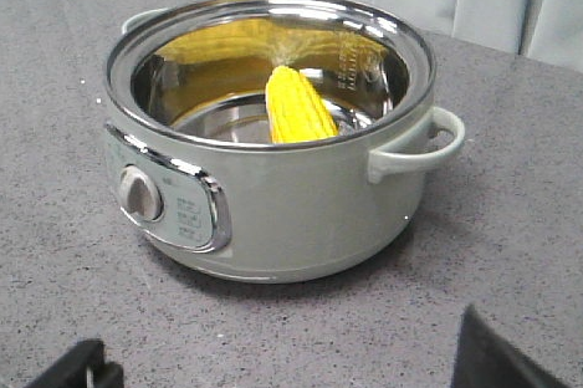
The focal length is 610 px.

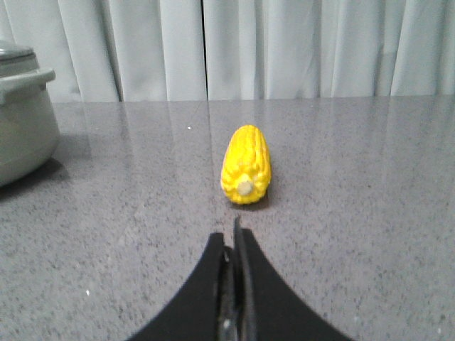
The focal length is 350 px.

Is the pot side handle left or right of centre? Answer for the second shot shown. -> left
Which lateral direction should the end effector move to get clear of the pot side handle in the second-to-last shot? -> left
